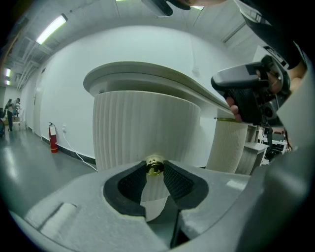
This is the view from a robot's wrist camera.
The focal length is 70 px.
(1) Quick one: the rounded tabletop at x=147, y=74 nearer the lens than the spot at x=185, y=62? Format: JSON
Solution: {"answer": true}
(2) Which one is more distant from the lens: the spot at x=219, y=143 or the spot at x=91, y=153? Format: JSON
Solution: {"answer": "spot at x=91, y=153"}
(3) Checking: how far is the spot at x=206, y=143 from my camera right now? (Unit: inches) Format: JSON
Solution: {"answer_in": 33.6}
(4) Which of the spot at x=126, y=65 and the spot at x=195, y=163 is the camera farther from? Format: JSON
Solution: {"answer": "spot at x=195, y=163"}
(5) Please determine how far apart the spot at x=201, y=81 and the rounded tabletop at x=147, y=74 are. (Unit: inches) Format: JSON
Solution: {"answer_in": 38.1}
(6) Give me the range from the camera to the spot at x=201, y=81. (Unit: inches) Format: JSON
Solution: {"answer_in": 30.3}
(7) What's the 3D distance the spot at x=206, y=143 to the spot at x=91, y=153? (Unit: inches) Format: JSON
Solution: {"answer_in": 58.4}
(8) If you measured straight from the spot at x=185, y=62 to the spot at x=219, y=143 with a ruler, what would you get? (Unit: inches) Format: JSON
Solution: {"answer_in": 38.8}
